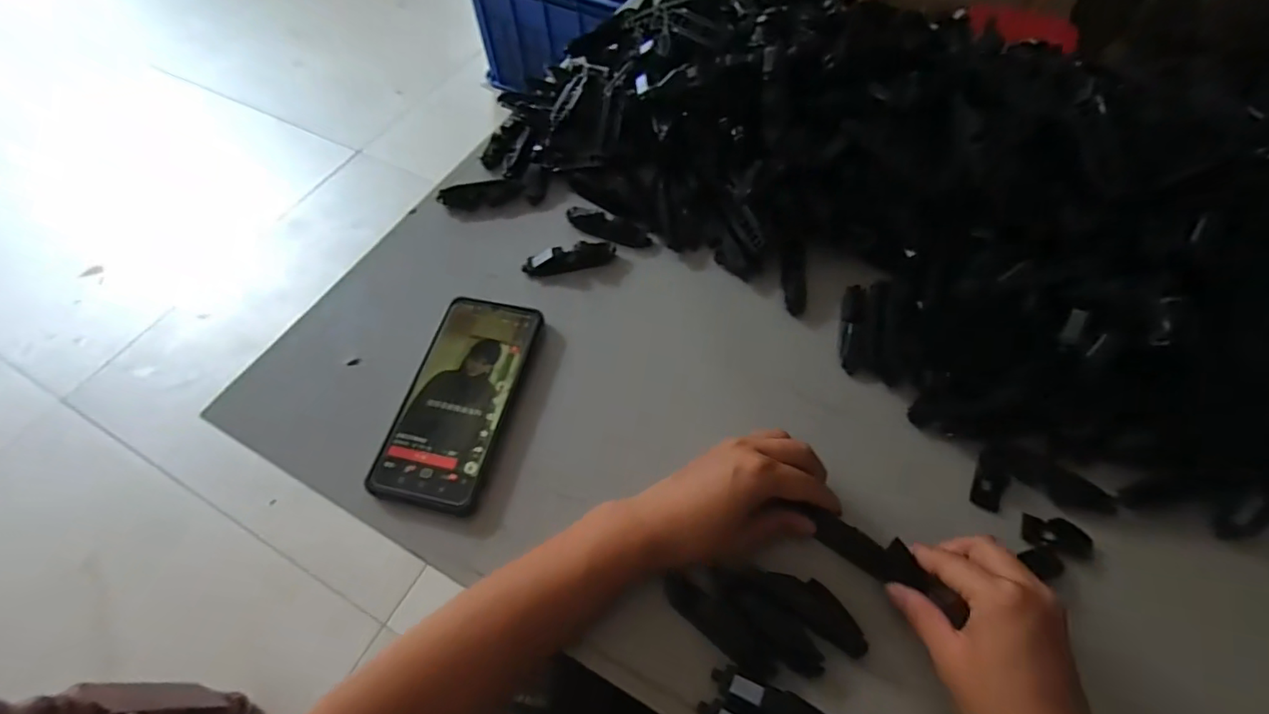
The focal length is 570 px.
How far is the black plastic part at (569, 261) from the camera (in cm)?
49.0
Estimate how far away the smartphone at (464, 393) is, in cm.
42.8
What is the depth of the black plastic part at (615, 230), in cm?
51.6
